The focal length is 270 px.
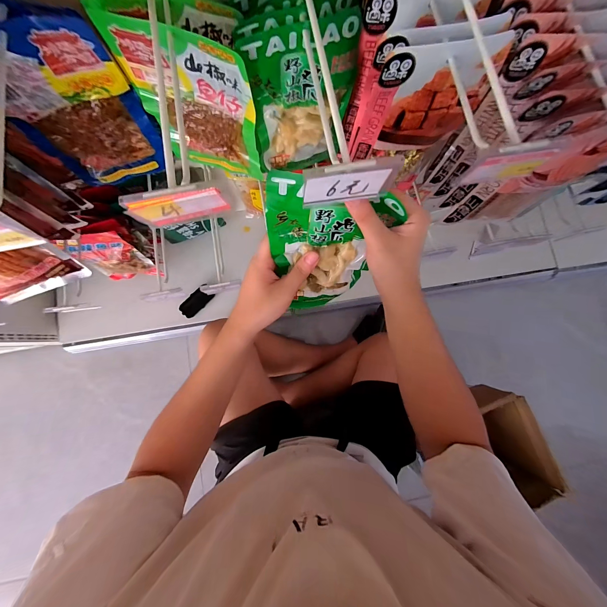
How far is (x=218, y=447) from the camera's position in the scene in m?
0.602

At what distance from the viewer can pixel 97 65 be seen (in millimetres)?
325

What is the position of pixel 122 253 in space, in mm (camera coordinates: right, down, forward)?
(-441, -123, 654)

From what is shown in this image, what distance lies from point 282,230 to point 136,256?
559 mm

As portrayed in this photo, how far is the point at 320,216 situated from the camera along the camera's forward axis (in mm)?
282

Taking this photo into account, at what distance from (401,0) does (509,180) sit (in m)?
0.250

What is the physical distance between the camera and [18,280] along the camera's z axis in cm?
42.9

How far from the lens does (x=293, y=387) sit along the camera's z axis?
2.754ft

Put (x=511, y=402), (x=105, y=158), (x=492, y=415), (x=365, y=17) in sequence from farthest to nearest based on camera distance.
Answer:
(x=492, y=415) → (x=511, y=402) → (x=105, y=158) → (x=365, y=17)

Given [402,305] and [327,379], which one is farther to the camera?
[327,379]

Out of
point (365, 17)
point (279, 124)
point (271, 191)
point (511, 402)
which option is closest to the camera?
point (271, 191)

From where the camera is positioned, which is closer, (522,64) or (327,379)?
(522,64)

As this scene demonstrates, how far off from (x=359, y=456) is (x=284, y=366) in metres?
0.315

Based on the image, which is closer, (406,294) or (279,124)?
(406,294)

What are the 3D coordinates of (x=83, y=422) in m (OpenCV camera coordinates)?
(-0.771, 0.419, 0.941)

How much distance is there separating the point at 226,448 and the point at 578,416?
1968 mm

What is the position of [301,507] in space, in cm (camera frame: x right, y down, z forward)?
(-0.2, 22.1, 29.1)

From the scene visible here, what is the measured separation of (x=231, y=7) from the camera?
0.295 metres

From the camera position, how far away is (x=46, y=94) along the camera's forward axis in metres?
0.335

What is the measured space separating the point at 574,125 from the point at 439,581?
44.8 cm

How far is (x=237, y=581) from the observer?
209mm

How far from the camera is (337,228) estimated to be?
298mm

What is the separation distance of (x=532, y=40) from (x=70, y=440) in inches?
56.87
